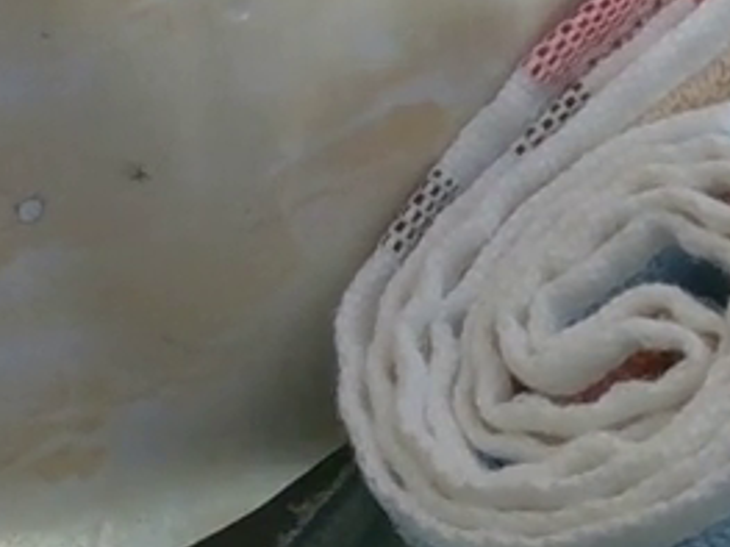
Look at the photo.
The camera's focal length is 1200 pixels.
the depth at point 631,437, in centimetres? 11.0 centimetres
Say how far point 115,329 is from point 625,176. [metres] 0.051 metres
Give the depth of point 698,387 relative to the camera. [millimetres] 109 millimetres
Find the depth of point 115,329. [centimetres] 12.0 centimetres
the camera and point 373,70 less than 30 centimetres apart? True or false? true
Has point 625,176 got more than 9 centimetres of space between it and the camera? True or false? true
